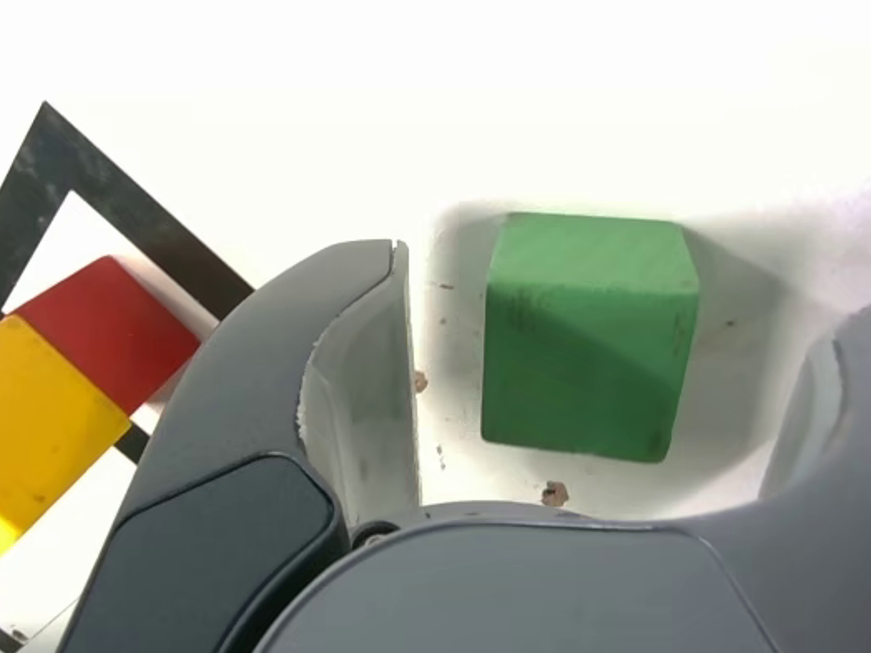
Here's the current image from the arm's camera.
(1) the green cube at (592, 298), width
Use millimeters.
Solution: 38 mm.
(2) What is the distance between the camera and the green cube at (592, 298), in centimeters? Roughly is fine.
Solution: 12 cm.
